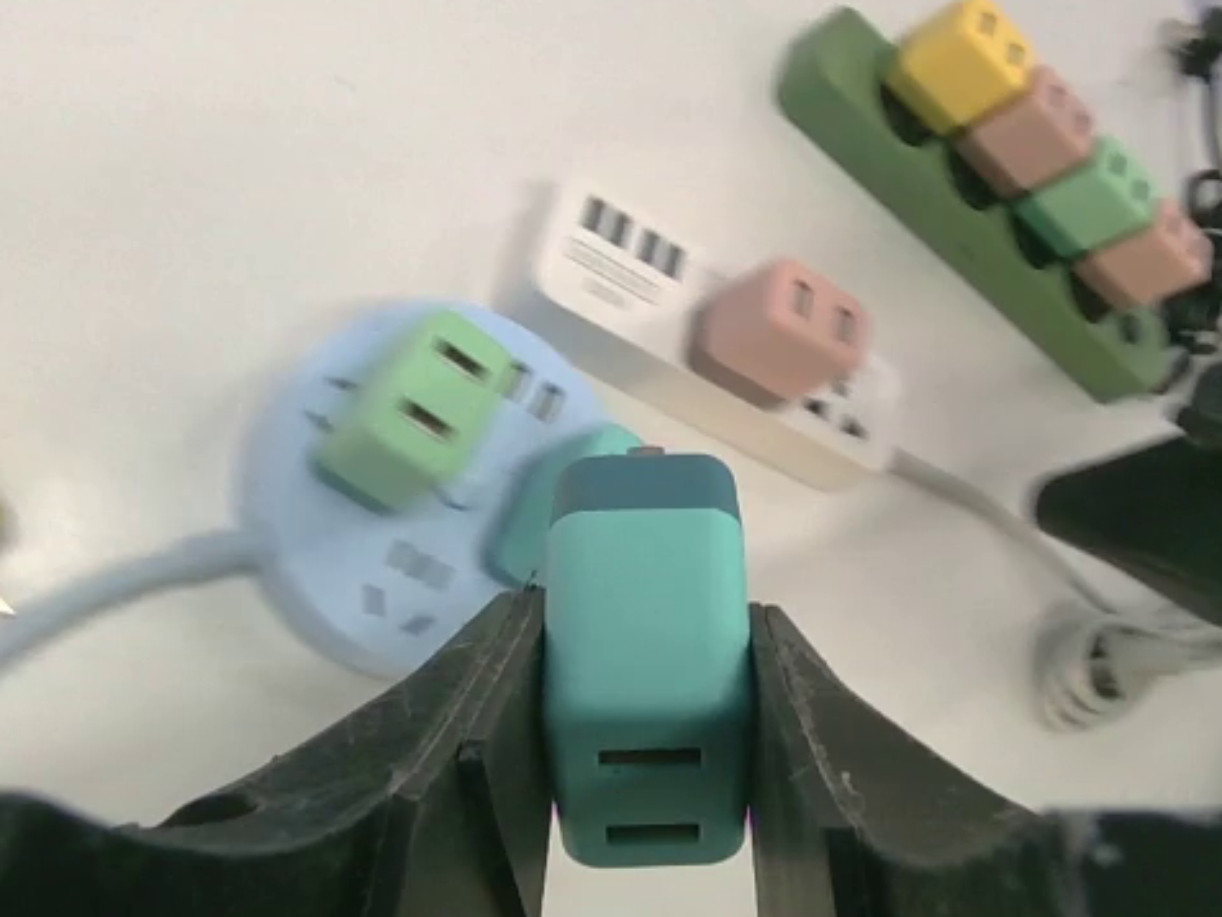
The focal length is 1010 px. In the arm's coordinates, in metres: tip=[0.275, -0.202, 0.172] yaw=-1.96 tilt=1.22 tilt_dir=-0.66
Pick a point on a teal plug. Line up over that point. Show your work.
Teal plug: pixel (650, 687)
Spot straight below the gripper: (340, 672)
Offset right in the image ≈ -0.015 m (measured in the arm's xy plane; from this camera angle, the point appears right of the landing spot)
Offset up in the image ≈ -0.013 m
Image right, in the arm's axes = (cos(yaw), sin(yaw)) = (cos(-1.96), sin(-1.96)) = (-0.379, -0.925)
Image up, in the arm's axes = (-sin(yaw), cos(yaw)) = (0.925, -0.379)
Move = offset right × image right + offset up × image up = -0.015 × (-0.379, -0.925) + (-0.013) × (0.925, -0.379) = (-0.006, 0.019) m
Target = tip + move = (0.275, -0.202) + (-0.006, 0.019) = (0.269, -0.183) m
Distance to move = √((-0.006)² + 0.019²) = 0.01992 m
Lined up before the move (within 0.02 m)? 0.01992 < 0.02, so yes
